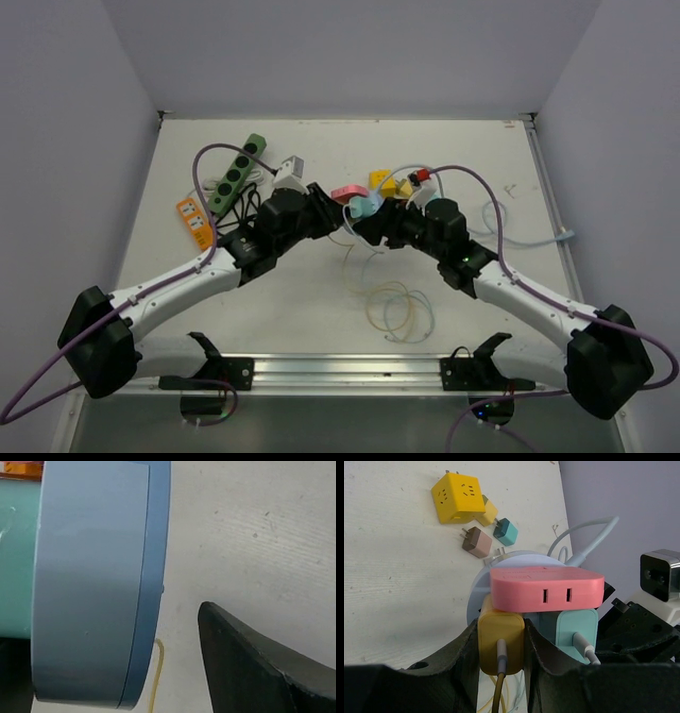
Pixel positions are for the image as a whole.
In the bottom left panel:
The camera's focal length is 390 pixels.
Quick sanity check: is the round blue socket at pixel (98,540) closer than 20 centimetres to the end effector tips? yes
